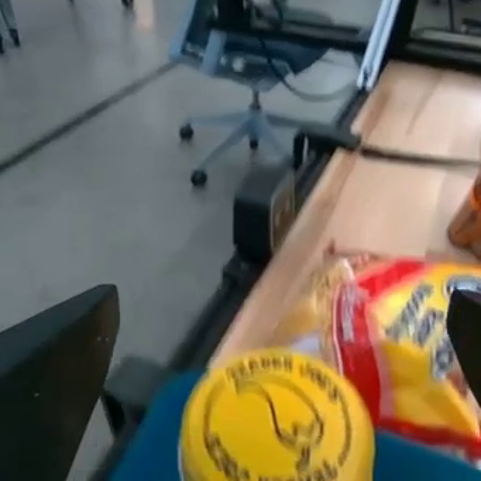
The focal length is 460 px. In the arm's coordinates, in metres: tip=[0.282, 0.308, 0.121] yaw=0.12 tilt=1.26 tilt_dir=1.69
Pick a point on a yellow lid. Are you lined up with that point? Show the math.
Yellow lid: at (292, 411)
Where the gripper would land if lowered straight down: (284, 351)
Offset right in the picture ≈ 0.000 m
Offset up in the picture ≈ -0.017 m
Picture right, in the arm's axes = (cos(yaw), sin(yaw)) = (cos(0.12), sin(0.12)) = (0.993, 0.120)
Picture up, in the arm's axes = (-sin(yaw), cos(yaw)) = (-0.120, 0.993)
Move = offset right × picture right + offset up × picture up = 0.000 × (0.993, 0.120) + (-0.017) × (-0.120, 0.993) = (0.002, -0.017) m
New position = tip + move = (0.282, 0.308) + (0.002, -0.017) = (0.284, 0.291) m
Distance to move = √(0.002² + (-0.017)²) = 0.017 m
Lined up (within 0.02 m)? 0.017 < 0.02, so yes
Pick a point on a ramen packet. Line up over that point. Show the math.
Ramen packet: at (364, 320)
Where the gripper would land if lowered straight down: (284, 351)
Offset right in the picture ≈ 0.041 m
Offset up in the picture ≈ 0.058 m
Picture right, in the arm's axes = (cos(yaw), sin(yaw)) = (cos(0.12), sin(0.12)) = (0.993, 0.120)
Picture up, in the arm's axes = (-sin(yaw), cos(yaw)) = (-0.120, 0.993)
Move = offset right × picture right + offset up × picture up = 0.041 × (0.993, 0.120) + 0.058 × (-0.120, 0.993) = (0.034, 0.063) m
New position = tip + move = (0.282, 0.308) + (0.034, 0.063) = (0.316, 0.371) m
Distance to move = √(0.034² + 0.063²) = 0.072 m
Lined up before moving (within 0.02 m)? 0.072 ≥ 0.02, so no
